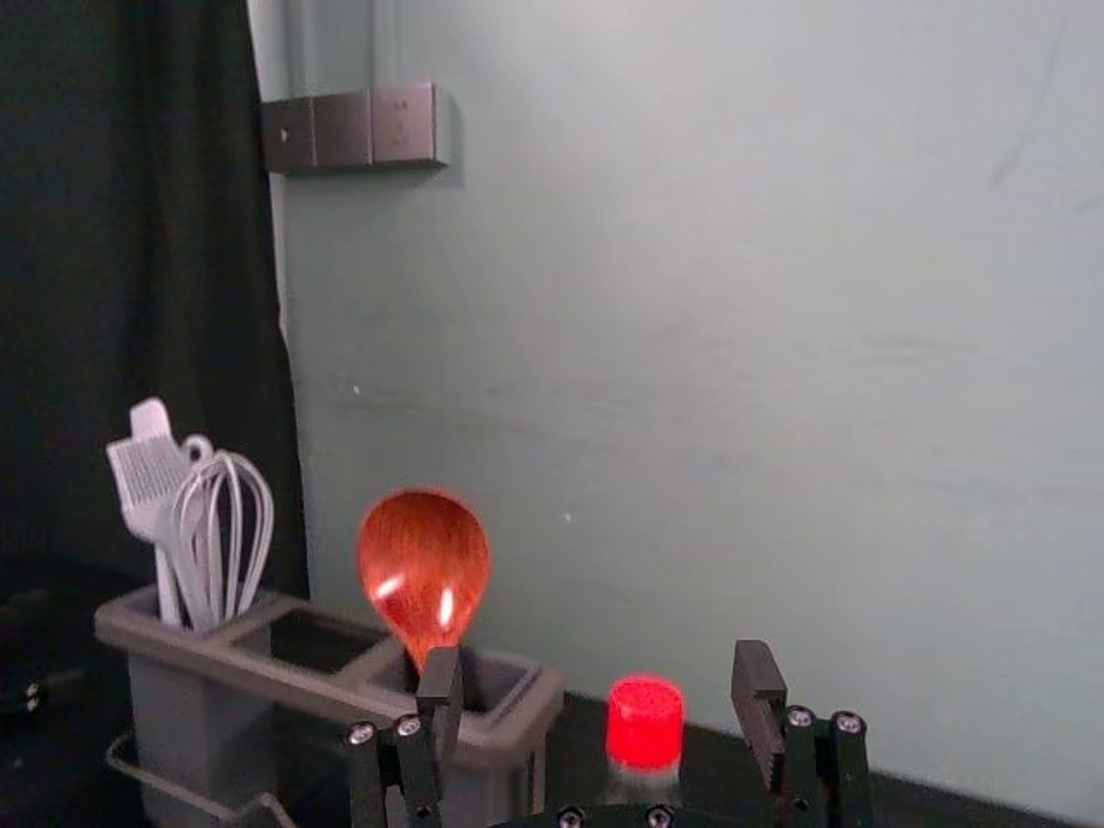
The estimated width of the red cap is 3 cm.
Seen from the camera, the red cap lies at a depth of 26 cm.
